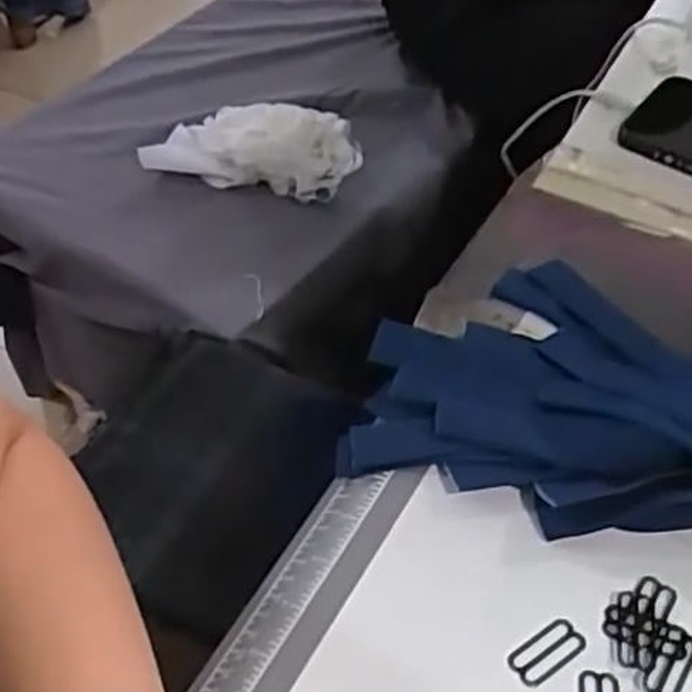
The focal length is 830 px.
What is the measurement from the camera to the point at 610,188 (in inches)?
22.00

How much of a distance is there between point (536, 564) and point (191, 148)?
71.4 centimetres

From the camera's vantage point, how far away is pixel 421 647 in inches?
13.50

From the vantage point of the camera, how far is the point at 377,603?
354mm

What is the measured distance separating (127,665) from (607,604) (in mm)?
203

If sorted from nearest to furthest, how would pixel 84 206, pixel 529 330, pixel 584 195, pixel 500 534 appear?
pixel 500 534, pixel 529 330, pixel 584 195, pixel 84 206

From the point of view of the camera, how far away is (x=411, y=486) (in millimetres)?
395

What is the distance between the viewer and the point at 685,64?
0.63 meters

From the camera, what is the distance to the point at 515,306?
0.47 meters

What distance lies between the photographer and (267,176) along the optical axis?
37.55 inches

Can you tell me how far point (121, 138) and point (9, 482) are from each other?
0.75 meters

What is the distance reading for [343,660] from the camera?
33.7 cm

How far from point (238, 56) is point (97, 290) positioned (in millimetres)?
453

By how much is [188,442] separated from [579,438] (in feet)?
1.45

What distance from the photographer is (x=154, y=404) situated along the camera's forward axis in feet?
2.63

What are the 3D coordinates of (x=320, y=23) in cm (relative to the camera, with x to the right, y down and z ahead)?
(-4.2, -46.4, 123.3)

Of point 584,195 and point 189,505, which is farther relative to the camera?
point 189,505

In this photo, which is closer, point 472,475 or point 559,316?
point 472,475

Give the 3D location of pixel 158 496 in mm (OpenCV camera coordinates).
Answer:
(-164, 132, 705)

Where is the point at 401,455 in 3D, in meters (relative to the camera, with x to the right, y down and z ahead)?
(0.026, 0.053, 0.403)

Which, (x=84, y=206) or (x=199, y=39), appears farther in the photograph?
(x=199, y=39)

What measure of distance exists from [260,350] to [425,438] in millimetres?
467

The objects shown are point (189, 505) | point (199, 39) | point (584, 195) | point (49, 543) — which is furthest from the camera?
point (199, 39)
